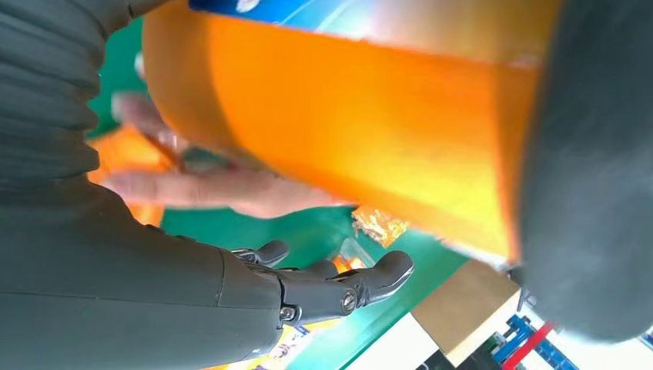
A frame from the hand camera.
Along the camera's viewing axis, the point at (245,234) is 34 centimetres out.
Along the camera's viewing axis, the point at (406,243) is 54 centimetres out.
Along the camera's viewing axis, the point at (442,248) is 63 centimetres out.
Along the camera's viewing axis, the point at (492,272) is 72 centimetres out.
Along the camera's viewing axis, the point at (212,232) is 31 centimetres out.
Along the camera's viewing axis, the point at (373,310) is 63 centimetres out.
